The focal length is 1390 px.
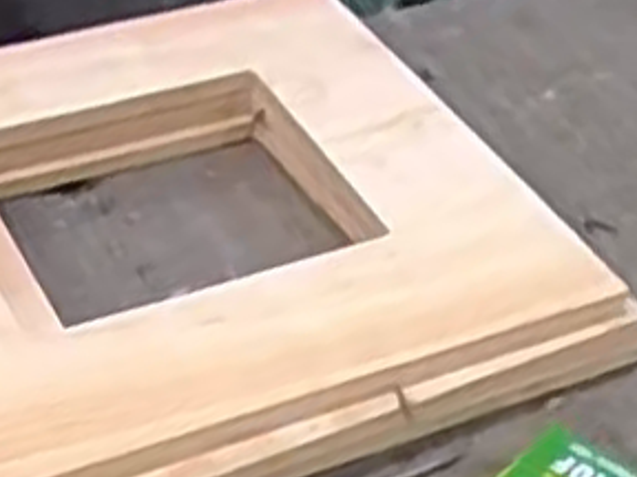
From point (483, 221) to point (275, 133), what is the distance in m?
0.185

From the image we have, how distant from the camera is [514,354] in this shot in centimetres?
76.6

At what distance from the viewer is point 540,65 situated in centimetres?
107.0

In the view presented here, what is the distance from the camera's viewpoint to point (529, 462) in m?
0.690

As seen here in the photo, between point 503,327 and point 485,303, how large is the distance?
18mm

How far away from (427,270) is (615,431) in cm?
13.6

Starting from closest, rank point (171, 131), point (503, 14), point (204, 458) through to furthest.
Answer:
point (204, 458), point (171, 131), point (503, 14)

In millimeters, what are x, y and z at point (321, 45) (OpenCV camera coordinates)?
(2, -138, 1011)

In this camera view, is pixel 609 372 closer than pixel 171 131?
Yes

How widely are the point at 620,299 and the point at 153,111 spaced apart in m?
0.344

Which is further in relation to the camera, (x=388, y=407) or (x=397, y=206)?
(x=397, y=206)

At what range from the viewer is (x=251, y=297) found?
2.534ft

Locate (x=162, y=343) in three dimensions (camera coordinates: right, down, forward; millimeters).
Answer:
(-83, 56, 738)

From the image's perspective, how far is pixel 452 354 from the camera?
29.53 inches

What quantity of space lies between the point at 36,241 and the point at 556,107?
402 millimetres

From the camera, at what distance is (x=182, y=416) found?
698mm

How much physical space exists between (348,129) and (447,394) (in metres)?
0.232

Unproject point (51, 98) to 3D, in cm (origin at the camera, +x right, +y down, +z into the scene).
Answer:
(-17.9, -9.4, 93.0)

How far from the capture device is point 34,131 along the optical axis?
91.8 cm

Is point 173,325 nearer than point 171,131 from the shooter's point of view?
Yes

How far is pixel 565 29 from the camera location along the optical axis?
1103 mm

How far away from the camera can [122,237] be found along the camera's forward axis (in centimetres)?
88.3

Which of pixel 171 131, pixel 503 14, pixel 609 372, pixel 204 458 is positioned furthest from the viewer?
pixel 503 14
